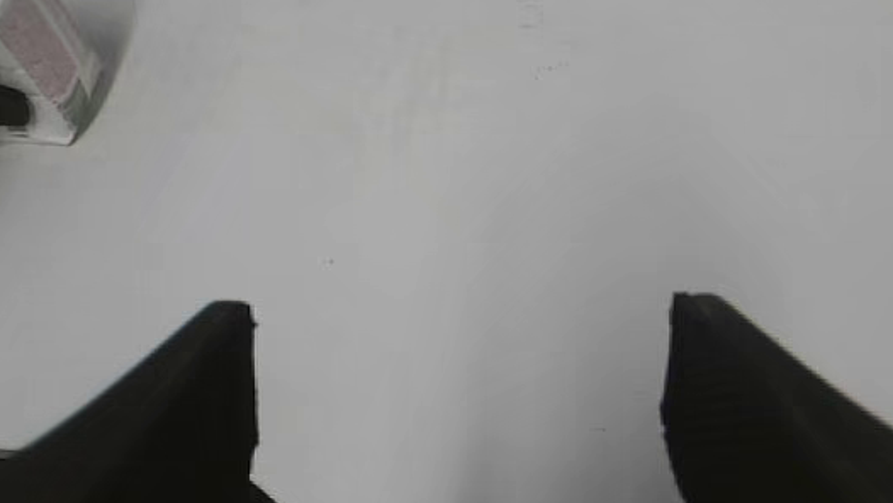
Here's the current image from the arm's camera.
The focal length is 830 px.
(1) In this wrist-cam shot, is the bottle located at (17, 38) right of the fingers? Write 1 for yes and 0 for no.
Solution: 0
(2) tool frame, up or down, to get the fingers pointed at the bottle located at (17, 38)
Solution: down
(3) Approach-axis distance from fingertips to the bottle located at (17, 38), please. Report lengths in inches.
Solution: 11.3
